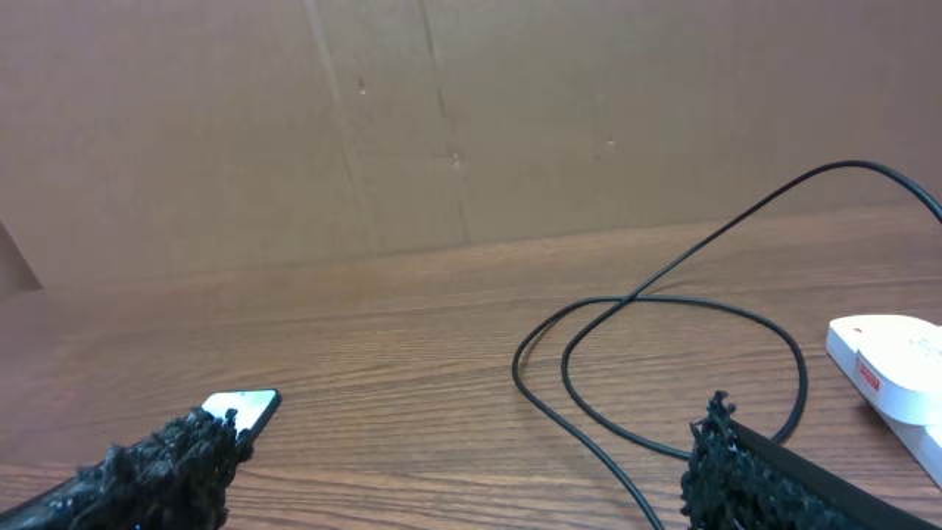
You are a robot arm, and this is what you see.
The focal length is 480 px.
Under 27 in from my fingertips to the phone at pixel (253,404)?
yes
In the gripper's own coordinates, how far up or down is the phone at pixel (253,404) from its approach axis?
down: 8.6 in
